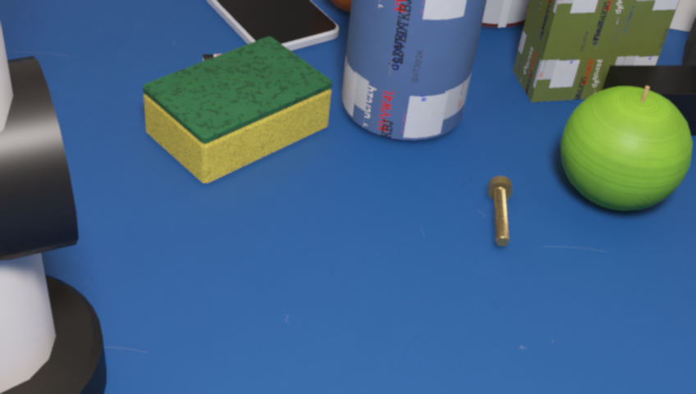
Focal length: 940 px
(1) Depth estimate for the surface at x=150, y=72, please.
Solution: 66.3 cm
(2) Which is at less depth: the surface at x=657, y=347 or the surface at x=312, y=16?
Solution: The surface at x=657, y=347
(3) Looking at this photo, what's the depth of the bolt at x=500, y=197?
Solution: 57.9 cm
